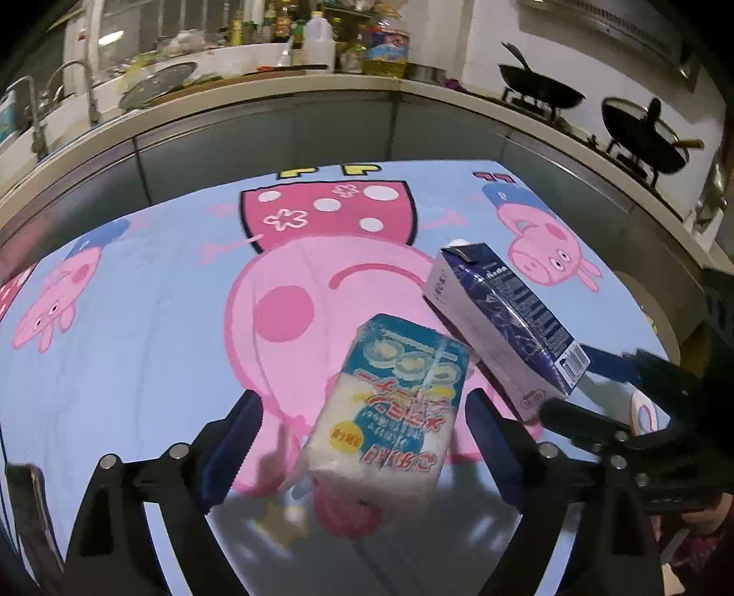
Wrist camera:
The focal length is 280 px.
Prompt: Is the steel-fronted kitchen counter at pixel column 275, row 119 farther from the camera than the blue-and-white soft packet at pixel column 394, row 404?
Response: Yes.

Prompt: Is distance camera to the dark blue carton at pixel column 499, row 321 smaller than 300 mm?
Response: Yes.

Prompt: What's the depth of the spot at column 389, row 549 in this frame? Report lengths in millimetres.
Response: 107 mm.

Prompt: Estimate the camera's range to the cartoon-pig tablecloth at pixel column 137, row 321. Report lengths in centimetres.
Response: 17 cm.

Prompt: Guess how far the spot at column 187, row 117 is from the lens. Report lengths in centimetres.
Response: 37 cm.

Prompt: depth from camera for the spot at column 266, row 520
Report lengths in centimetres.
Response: 11 cm.

